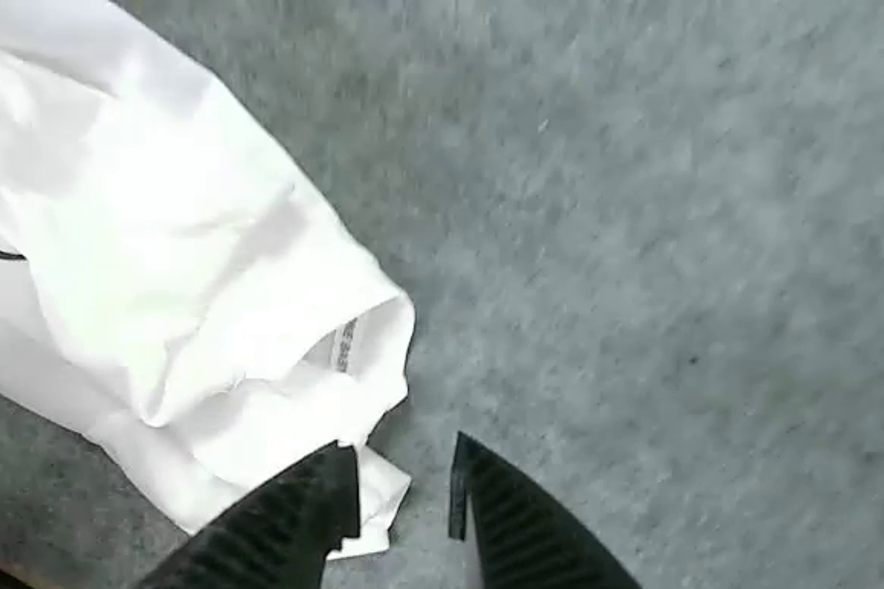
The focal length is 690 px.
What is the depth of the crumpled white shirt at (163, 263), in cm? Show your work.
Actual span ≈ 13.4 cm
Opposite edges: (51, 419), (261, 129)
Apparent span = √((261 − 51)² + (419 − 129)²) = 358 px
Distance = focal length × actual span ÷ apparent span = 690 × 13.4 ÷ 358 = 25.8 cm
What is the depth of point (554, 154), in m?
0.242
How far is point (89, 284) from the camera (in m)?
0.254
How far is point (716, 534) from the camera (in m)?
0.264
